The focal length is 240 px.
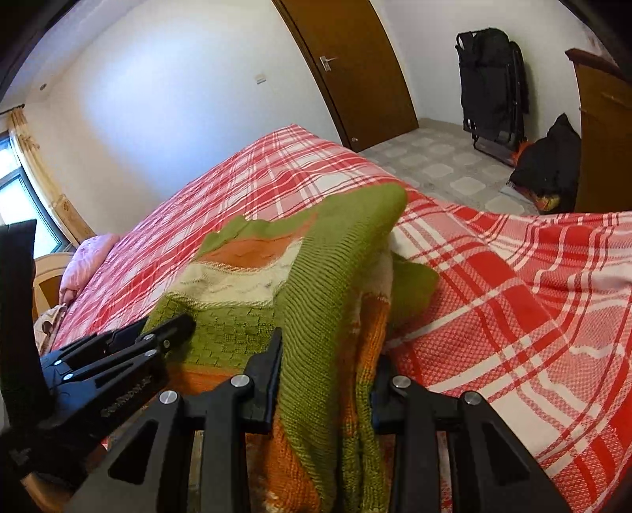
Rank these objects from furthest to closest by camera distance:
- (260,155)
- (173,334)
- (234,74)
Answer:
(234,74) > (260,155) > (173,334)

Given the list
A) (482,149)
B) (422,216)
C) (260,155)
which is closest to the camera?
(422,216)

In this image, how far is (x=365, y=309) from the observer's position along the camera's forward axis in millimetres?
89

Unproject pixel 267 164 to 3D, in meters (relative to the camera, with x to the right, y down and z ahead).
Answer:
(-0.127, -0.264, 0.549)

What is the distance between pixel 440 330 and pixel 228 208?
41.5 cm

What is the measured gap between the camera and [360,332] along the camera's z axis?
8.6cm

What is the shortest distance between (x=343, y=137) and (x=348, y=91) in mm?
475

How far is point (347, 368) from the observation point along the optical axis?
0.079 metres

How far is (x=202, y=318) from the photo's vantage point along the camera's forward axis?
0.498 feet

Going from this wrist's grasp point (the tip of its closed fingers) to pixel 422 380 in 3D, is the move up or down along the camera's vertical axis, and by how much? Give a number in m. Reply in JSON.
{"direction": "down", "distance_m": 0.019}

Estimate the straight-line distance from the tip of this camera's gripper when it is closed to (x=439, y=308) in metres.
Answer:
0.074

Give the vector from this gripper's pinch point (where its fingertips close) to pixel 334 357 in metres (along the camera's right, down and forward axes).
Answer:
(0.004, -0.008, -0.052)

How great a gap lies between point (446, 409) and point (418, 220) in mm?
173

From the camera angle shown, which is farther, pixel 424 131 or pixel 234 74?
pixel 424 131

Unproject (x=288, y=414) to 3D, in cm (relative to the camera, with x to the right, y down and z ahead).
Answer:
(-0.9, 4.5, 6.8)

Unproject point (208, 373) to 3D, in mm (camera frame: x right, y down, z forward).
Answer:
(-64, 59, 122)

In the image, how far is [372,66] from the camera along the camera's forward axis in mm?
1616

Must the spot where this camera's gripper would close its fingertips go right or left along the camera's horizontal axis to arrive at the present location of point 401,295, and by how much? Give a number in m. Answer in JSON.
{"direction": "right", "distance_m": 0.043}

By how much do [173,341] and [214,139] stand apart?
220.9 cm

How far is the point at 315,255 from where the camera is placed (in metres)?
0.102

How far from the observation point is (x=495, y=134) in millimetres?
1059

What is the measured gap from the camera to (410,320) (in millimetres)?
133

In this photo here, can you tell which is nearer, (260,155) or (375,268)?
(375,268)

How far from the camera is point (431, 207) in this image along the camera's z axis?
21.3 centimetres

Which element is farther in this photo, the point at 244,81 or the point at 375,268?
the point at 244,81

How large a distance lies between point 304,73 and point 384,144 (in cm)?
101.5

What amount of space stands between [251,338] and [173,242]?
1.443ft
